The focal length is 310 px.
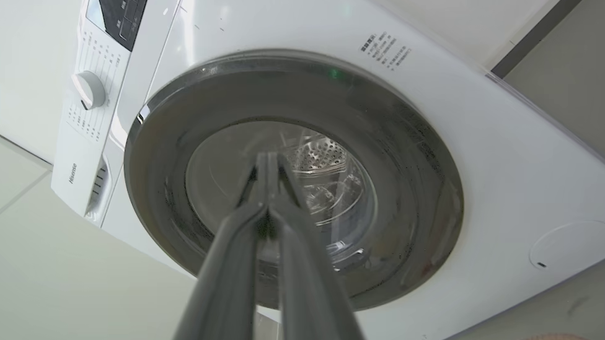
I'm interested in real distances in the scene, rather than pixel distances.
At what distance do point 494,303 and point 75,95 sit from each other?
2.606 ft

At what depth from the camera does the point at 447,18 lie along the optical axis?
32.96 inches

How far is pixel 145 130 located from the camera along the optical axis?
388 mm

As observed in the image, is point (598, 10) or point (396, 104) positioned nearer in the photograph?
point (396, 104)

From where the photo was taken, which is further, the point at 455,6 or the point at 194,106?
the point at 455,6

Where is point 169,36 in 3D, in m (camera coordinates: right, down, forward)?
(-0.166, -0.166, 0.351)

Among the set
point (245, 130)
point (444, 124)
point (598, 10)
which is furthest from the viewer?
point (598, 10)

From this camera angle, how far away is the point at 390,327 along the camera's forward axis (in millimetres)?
667

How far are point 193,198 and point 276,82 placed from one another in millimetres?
287

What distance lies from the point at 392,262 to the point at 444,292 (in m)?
0.160

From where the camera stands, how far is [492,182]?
0.434m

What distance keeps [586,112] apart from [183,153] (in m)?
0.790

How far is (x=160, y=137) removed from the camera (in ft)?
1.314

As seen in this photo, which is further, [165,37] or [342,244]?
[342,244]

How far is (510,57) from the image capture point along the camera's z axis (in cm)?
88.3

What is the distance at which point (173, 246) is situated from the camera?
0.542m

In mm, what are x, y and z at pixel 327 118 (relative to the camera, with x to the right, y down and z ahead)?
(28, -62, 365)

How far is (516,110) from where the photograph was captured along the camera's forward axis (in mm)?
372

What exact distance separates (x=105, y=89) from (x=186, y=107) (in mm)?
163

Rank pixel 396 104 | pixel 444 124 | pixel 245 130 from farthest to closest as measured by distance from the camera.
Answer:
pixel 245 130 > pixel 444 124 > pixel 396 104

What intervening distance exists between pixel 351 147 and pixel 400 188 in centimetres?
8.6

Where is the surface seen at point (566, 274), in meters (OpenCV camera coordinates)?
(0.418, 0.165, 0.537)

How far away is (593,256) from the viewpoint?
0.509 meters
